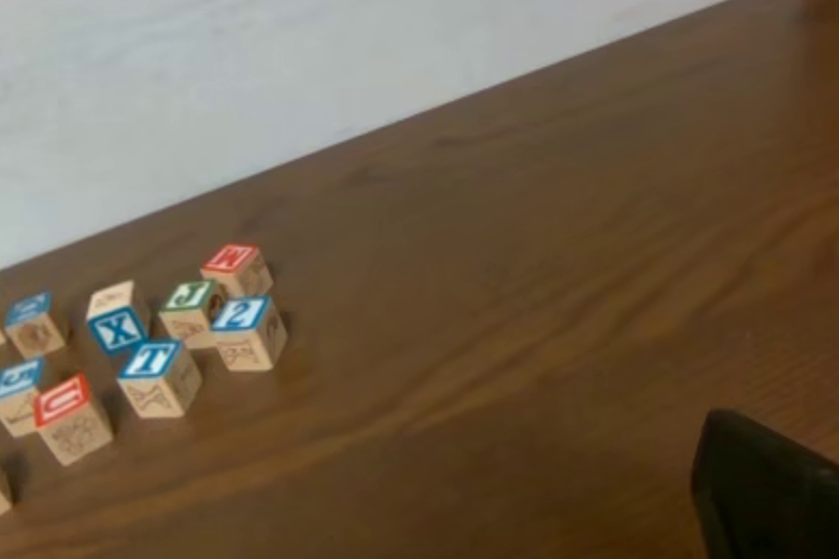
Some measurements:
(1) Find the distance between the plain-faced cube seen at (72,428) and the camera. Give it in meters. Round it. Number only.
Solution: 0.37
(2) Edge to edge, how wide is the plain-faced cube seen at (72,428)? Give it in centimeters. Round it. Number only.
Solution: 3
